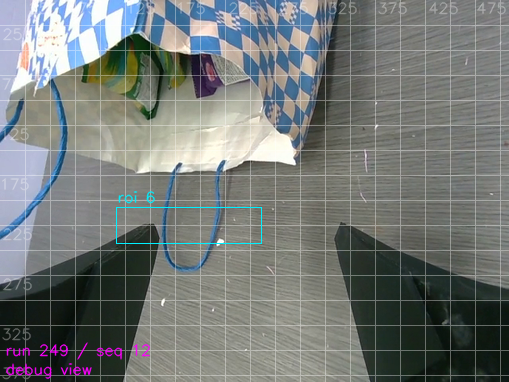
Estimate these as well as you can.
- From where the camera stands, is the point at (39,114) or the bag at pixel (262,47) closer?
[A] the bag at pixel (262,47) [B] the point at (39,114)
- [A]
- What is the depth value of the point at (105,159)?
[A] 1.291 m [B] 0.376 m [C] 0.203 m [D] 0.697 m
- [B]
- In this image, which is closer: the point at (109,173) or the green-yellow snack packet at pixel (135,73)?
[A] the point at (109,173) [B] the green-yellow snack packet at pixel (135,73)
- [B]
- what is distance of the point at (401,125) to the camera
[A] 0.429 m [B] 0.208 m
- [B]
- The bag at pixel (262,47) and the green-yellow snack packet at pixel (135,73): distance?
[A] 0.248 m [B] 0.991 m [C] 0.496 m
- [A]
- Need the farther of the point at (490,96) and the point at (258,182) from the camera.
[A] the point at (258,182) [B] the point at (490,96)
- [A]
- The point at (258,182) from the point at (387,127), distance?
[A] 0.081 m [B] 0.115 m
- [B]
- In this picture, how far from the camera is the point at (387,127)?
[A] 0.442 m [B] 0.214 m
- [B]
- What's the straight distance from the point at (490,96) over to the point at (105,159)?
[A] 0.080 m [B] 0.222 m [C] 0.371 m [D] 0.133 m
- [C]
